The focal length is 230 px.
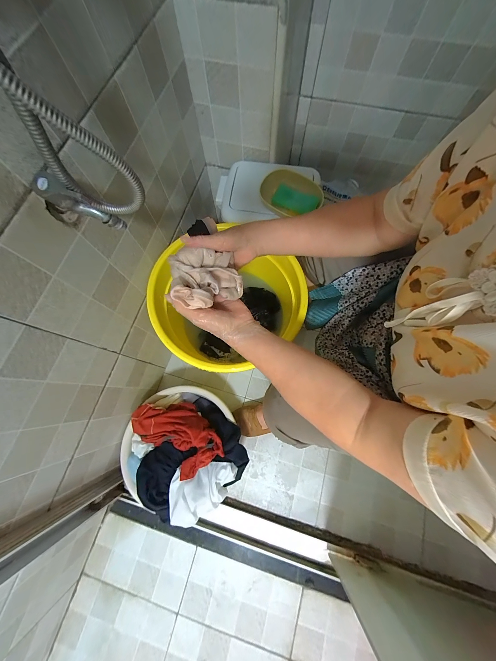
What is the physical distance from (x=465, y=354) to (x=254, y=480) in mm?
685

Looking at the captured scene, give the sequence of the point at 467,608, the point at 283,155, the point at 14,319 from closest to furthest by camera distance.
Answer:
the point at 14,319 → the point at 467,608 → the point at 283,155

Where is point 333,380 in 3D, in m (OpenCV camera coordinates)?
(0.110, 0.064, 0.289)

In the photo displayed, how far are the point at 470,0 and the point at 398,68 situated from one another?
0.510ft

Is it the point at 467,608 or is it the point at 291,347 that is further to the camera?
the point at 467,608

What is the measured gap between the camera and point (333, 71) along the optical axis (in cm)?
70.7

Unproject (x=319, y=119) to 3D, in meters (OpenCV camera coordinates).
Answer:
(0.259, -0.764, 0.815)

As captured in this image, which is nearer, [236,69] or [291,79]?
[236,69]

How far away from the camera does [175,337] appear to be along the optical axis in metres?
0.609

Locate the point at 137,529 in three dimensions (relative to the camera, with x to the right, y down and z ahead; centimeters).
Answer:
(-31.8, 57.2, 64.7)

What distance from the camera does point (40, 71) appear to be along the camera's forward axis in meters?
0.249

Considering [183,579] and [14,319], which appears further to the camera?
[183,579]

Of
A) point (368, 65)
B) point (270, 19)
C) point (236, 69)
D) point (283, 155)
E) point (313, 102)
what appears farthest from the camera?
point (283, 155)

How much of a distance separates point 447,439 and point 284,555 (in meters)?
0.685

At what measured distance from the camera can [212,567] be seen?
0.618 meters

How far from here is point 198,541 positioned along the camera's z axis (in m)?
0.633

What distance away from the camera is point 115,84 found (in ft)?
1.131

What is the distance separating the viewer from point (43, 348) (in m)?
0.342

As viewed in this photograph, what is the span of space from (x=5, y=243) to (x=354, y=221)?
0.465m

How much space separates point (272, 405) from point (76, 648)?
0.884 metres

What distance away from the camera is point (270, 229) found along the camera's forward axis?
1.241 feet

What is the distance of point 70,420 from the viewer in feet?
1.422

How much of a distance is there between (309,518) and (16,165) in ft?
3.142
